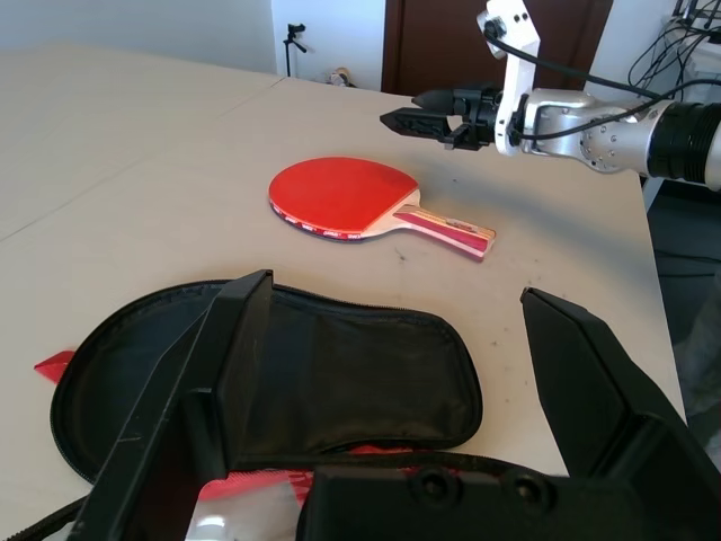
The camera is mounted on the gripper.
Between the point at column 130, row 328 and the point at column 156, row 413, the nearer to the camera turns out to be the point at column 156, row 413.
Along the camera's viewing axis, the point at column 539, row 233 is 45.2 cm out.
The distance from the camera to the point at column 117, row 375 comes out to 29.5 cm.
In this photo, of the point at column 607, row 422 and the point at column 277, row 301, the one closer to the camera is the point at column 607, row 422.
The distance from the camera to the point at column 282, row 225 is 44.0 cm.
